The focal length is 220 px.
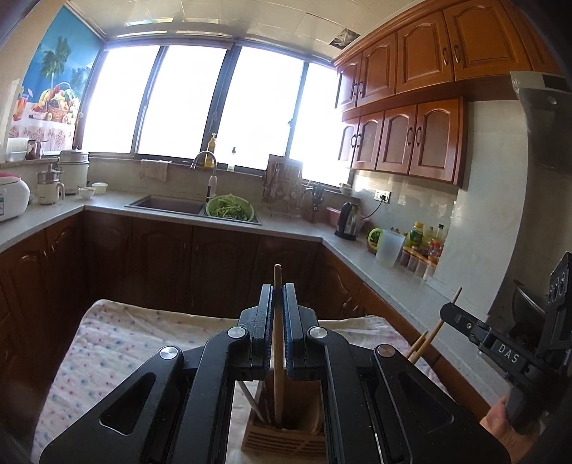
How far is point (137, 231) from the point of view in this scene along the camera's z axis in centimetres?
102.4

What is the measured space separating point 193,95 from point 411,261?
1.974 metres

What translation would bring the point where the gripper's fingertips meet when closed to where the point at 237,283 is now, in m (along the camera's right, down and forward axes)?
(-0.215, 0.248, 1.103)

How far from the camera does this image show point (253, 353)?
6.9 cm

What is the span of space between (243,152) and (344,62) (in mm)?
1199

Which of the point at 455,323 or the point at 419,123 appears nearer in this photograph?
the point at 455,323

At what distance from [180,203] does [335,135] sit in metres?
1.398

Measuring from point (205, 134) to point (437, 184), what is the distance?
5.610 ft

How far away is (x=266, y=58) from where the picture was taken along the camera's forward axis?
150.7 cm

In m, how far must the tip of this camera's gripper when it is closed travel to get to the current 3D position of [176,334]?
0.375

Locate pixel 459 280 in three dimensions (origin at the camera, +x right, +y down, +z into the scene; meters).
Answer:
(0.748, 0.189, 0.648)

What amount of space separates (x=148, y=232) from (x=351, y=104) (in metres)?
1.555

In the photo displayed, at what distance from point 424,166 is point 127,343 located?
1.259 metres

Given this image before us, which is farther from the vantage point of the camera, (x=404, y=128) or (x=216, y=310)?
(x=216, y=310)

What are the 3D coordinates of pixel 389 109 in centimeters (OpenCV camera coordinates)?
(70.8, -77.3, 107.5)

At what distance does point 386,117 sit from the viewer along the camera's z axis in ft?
3.645

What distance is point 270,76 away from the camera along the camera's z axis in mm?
1574

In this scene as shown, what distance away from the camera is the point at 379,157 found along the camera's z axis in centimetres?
119.2

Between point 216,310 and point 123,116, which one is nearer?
point 216,310

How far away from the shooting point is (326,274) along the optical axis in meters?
1.133

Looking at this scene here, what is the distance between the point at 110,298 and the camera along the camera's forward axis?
1.087 meters

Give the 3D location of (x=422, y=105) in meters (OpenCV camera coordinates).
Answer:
(0.766, -0.671, 0.807)

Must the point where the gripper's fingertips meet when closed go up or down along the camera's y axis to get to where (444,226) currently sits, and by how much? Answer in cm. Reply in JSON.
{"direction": "up", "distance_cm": 7.9}

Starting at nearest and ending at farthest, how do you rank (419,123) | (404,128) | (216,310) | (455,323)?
(455,323)
(419,123)
(404,128)
(216,310)

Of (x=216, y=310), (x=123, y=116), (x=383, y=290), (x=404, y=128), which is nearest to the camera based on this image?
(x=383, y=290)

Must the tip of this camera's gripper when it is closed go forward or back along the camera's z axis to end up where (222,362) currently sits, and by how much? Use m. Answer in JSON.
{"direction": "back", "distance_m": 0.072}

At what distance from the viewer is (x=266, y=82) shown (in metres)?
1.583
